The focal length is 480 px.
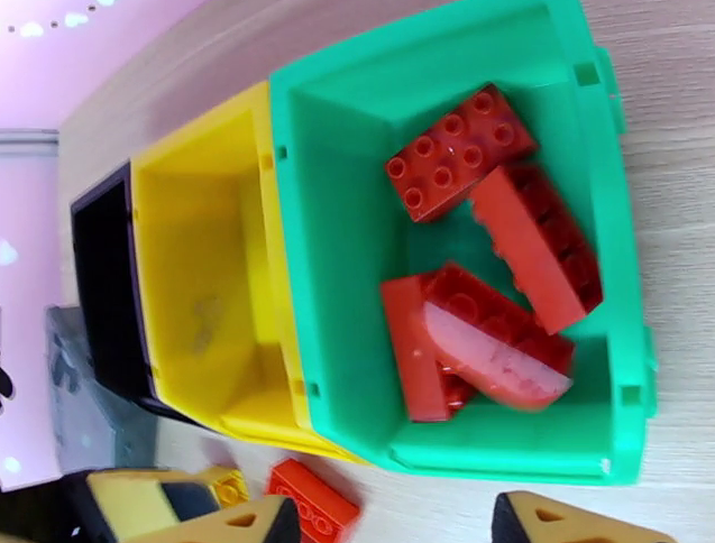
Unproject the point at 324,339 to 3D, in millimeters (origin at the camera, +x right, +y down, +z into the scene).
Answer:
(-12, 25, 172)

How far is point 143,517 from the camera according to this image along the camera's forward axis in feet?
0.478

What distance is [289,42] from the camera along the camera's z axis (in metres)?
0.272

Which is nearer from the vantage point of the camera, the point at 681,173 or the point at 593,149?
the point at 593,149

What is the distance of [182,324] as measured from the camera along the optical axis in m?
0.258

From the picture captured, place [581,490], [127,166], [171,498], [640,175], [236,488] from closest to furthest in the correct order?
[171,498] < [640,175] < [581,490] < [127,166] < [236,488]

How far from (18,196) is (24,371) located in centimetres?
25.1

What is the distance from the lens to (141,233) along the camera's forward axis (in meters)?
0.243

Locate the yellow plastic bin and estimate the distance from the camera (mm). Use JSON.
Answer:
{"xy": [204, 266], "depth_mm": 274}

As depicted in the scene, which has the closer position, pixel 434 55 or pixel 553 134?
pixel 434 55

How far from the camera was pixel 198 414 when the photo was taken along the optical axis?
0.849ft

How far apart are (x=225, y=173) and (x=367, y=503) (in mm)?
224

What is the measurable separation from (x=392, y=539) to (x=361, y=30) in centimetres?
30.3

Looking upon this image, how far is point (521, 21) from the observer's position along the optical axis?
0.125m

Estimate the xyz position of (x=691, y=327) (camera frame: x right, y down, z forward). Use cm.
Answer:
(13.9, 2.3, 15.8)

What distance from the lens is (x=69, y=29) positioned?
305 mm

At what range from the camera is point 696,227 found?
0.505 feet

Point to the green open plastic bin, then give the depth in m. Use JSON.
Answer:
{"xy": [335, 177], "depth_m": 0.187}

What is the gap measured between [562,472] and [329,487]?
16.7 centimetres

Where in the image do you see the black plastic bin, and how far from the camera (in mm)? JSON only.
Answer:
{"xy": [104, 266], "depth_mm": 331}
